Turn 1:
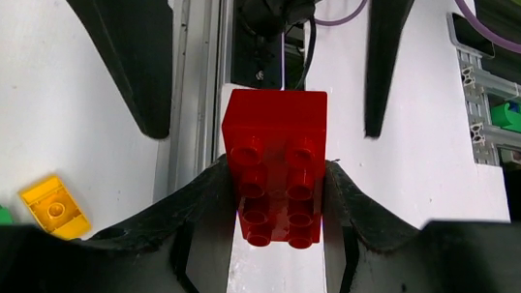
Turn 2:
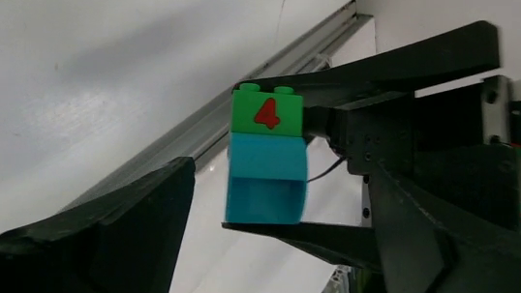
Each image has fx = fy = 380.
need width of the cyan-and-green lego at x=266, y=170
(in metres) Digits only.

0.033

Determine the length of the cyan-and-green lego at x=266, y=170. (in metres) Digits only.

0.058

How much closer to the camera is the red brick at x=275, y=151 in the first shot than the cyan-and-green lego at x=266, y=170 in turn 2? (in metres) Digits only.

0.037

